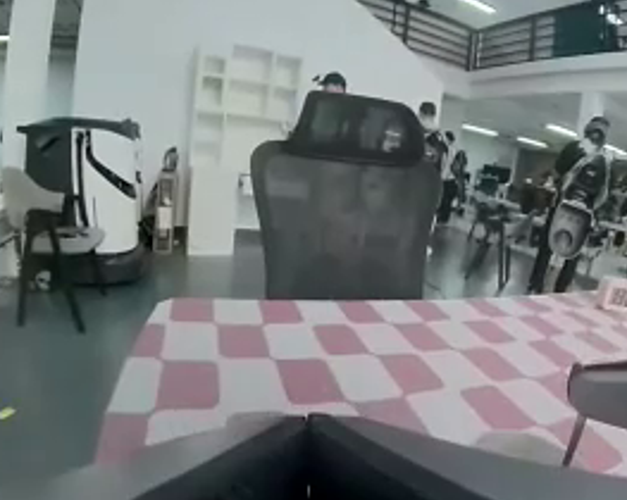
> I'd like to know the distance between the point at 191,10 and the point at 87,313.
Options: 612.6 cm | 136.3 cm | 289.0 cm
289.0 cm
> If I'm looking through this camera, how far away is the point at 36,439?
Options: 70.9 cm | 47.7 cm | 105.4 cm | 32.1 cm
105.4 cm
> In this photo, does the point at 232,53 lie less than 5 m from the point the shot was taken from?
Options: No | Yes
Yes
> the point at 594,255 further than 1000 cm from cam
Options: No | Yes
No
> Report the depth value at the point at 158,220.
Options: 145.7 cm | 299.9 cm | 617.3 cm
299.9 cm
